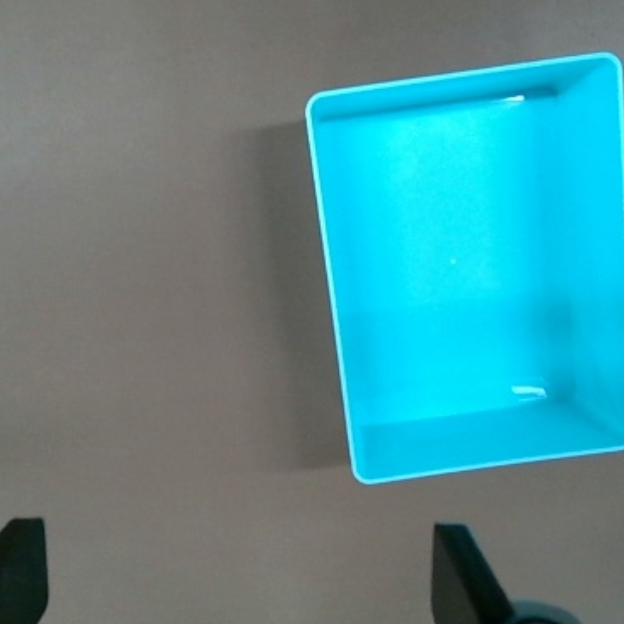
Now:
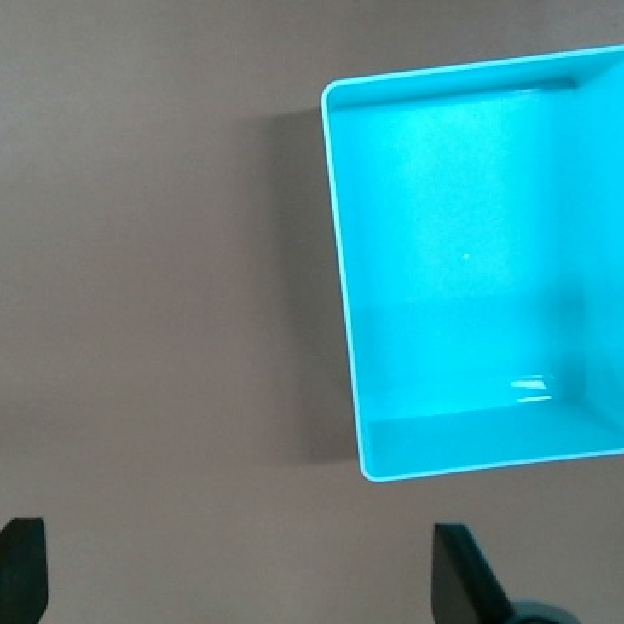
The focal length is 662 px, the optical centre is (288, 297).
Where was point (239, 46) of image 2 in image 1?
[228, 62]
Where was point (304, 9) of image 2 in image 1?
[290, 24]
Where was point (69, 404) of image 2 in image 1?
[66, 414]
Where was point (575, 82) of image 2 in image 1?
[555, 90]
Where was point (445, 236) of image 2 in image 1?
[432, 242]
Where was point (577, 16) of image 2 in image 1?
[555, 26]
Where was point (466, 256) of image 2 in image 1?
[453, 262]
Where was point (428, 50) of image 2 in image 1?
[411, 62]
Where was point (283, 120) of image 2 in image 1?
[272, 132]
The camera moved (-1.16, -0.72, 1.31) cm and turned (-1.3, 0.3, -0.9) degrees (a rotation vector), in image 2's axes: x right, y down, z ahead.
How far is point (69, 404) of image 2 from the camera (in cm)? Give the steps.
In image 1: (66, 414)
Lens distortion: small
Corrected for the turn = (66, 414) rotated by (1.3, -0.3, 0.9) degrees = (61, 395)
Shift in y = 395 − 404 = -9 px, too small to triangulate
Depth ≈ 63.9 cm
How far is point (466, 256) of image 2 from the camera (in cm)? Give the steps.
In image 1: (453, 262)
Lens distortion: small
Corrected for the turn = (453, 262) rotated by (1.3, -0.3, 0.9) degrees = (450, 250)
Shift in x = 450 − 466 = -16 px
Pixels from centre = 450 − 288 = 162 px
Depth = (focal length × move right − pixels from centre × move ahead) ÷ shift = (662 × (-1.16) − 162 × 1.31) ÷ (-16) = (-767.92 − 212.22) ÷ (-16) = -980.14 ÷ (-16) = 61.3 cm
